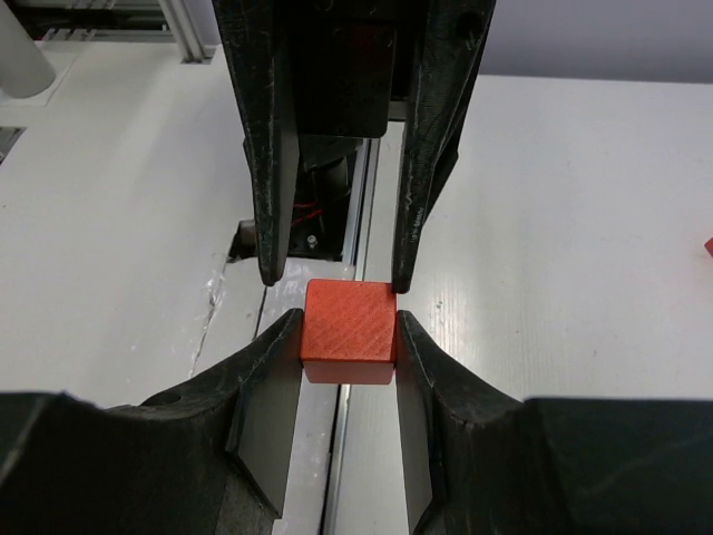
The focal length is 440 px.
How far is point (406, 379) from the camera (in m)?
0.10
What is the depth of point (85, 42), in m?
0.74
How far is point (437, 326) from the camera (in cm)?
45.4
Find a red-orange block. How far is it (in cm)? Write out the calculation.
Pixel: (350, 314)
Endpoints: (347, 382), (350, 281)
Span in pixels = √((350 - 347)² + (382 - 281)²) = 101 px
Physical span ≈ 3.5 cm
Distance = focal length × physical span / span in pixels = 440 × 3.5 / 101 = 15.2 cm
